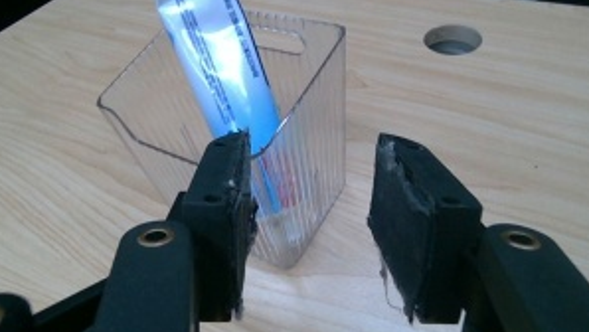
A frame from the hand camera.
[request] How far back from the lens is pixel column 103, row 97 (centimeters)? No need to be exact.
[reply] 22 centimeters
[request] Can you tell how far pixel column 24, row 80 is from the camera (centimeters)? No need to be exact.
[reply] 46 centimeters
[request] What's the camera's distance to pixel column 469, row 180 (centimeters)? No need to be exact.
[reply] 28 centimeters
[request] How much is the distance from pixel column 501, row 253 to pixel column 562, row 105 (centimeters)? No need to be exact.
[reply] 30 centimeters
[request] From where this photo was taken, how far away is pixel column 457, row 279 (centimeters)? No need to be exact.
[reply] 8 centimeters
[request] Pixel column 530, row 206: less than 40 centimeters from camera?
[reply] Yes
